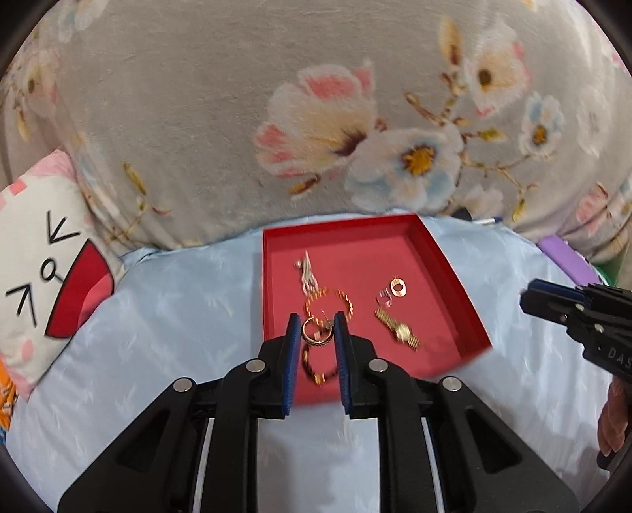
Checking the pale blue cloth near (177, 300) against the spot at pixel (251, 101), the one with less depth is the spot at pixel (251, 101).
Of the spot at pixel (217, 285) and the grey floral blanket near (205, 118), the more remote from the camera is the spot at pixel (217, 285).
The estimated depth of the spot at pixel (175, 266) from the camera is 36.6 cm.
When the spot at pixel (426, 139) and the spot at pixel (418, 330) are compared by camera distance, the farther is the spot at pixel (426, 139).
